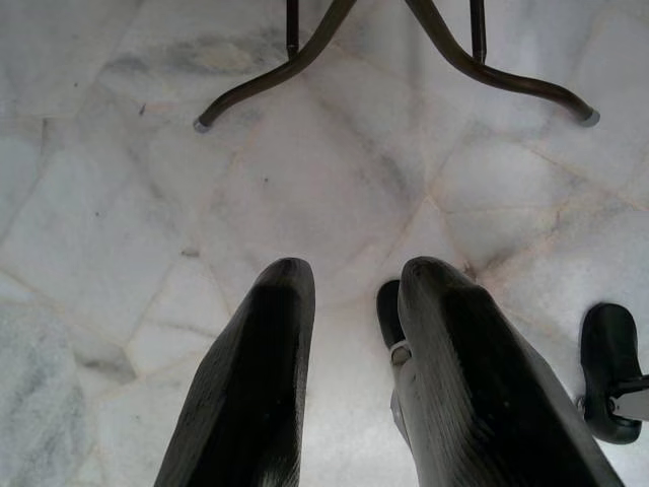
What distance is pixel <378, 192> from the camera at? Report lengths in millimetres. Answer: 692 millimeters
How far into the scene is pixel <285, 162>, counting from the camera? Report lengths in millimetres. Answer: 720 millimeters
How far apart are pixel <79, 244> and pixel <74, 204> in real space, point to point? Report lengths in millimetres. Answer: 78 millimeters
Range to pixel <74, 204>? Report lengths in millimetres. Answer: 775 millimeters
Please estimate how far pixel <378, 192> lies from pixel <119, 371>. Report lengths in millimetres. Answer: 550 millimeters
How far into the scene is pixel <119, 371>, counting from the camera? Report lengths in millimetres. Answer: 724 millimeters
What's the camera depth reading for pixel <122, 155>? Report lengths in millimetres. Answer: 773 millimeters
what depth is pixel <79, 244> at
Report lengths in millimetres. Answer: 761 millimeters
